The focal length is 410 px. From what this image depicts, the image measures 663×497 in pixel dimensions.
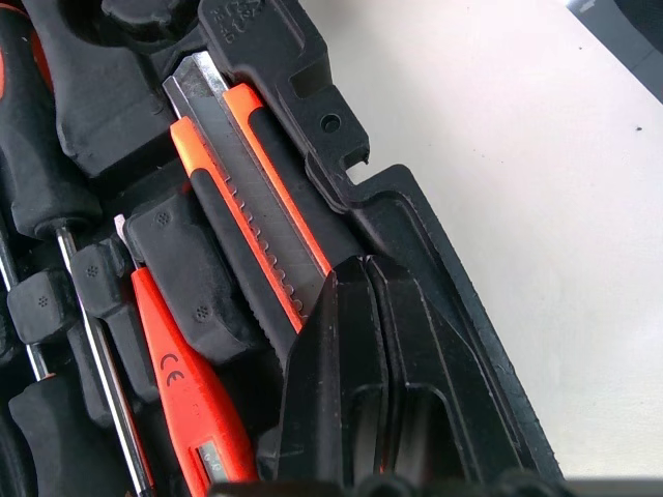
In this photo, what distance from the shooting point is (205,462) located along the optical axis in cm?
10.3

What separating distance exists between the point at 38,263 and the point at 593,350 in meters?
0.17

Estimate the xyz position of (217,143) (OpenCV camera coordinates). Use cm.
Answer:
(-3.3, -3.1, 11.7)

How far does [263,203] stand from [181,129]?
3.4 cm

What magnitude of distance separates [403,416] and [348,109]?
7.4cm

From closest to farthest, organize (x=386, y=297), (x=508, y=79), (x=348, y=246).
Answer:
(x=386, y=297) → (x=348, y=246) → (x=508, y=79)

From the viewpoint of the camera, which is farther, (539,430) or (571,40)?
(571,40)

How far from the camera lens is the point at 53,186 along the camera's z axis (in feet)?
0.41

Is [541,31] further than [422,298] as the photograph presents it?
Yes

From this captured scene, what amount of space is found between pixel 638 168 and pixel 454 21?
0.07m

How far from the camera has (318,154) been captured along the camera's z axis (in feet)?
0.34

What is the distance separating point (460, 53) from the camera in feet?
0.42

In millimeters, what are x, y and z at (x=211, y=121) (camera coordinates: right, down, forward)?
(-34, -38, 118)

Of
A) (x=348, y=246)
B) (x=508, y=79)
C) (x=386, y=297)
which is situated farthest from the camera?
(x=508, y=79)

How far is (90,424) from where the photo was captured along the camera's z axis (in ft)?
0.38

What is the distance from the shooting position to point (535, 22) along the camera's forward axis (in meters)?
0.13

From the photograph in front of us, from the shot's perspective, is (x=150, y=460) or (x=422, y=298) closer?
(x=422, y=298)

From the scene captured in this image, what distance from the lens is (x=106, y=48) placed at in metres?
0.13

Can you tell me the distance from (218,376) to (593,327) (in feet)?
0.34

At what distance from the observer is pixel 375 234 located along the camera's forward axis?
0.10m

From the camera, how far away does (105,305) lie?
11.4cm

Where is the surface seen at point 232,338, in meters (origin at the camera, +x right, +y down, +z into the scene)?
(-0.026, 0.023, 0.107)

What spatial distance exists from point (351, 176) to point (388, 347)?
0.07m
